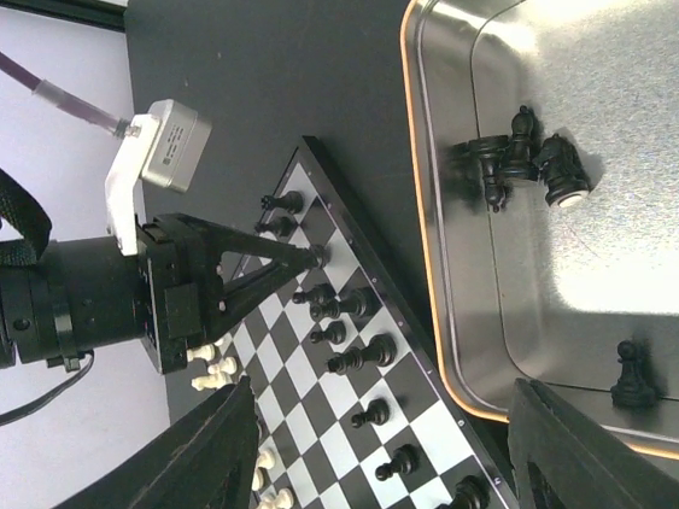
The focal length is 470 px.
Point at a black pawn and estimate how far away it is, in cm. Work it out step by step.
Pixel: (404, 463)
Edges: (384, 480), (415, 450)
Span in the image = √((415 - 384)² + (480 - 450)²) = 43 px
Real span ≈ 2.5 cm
Depth = focal length × real span / span in the image = 470 × 2.5 / 43 = 27.3 cm
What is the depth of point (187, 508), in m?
0.064
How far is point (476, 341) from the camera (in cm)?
21.8
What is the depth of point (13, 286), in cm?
20.5
